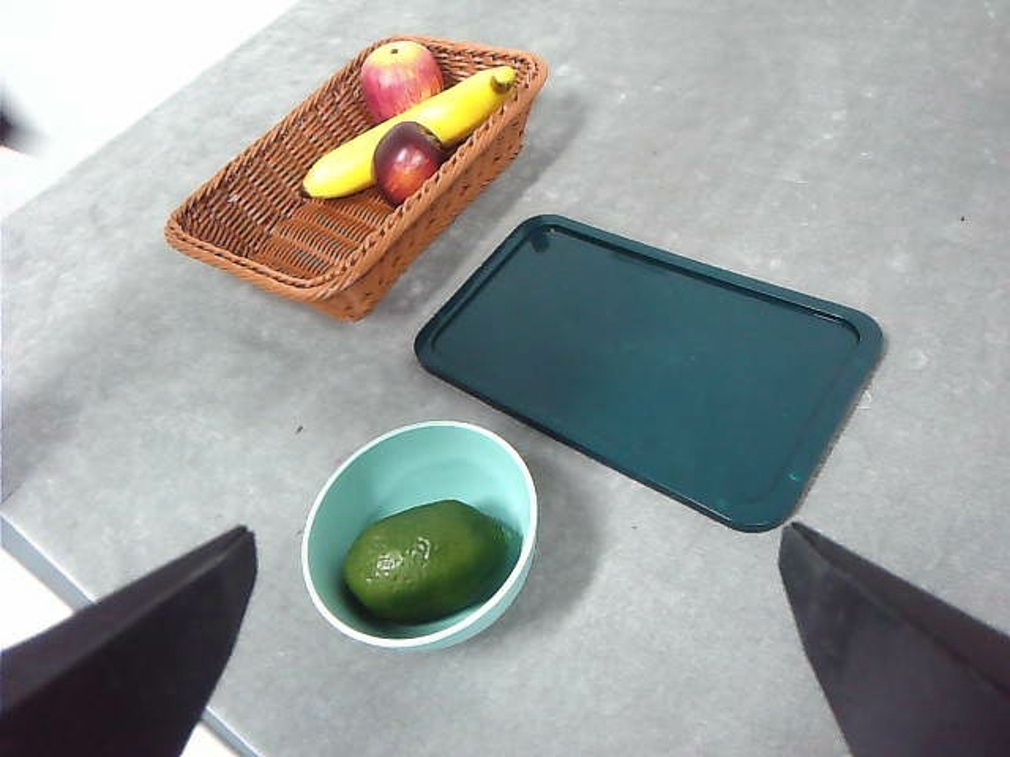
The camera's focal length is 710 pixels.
I'd like the distance from the camera to the bowl. [centimeters] Roughly is fine.
40 centimetres
Is it the wicker basket or the dark flat tray that's farther from the camera?
the wicker basket
Find the true width of the red apple. [centimeters] Roughly is fine.
7 centimetres
How far is the red apple from where the picture was taken (centimeters)? Roughly is fine.
59 centimetres
